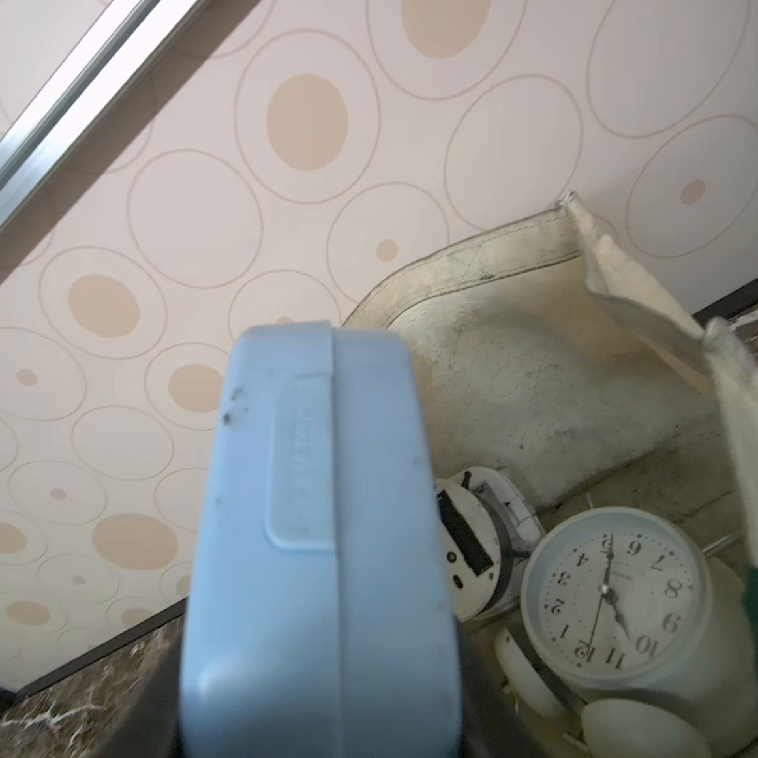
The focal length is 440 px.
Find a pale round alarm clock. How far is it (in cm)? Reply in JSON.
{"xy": [633, 615], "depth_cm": 23.3}
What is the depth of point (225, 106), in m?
0.305
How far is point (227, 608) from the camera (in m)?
0.063
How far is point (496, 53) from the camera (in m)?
0.299
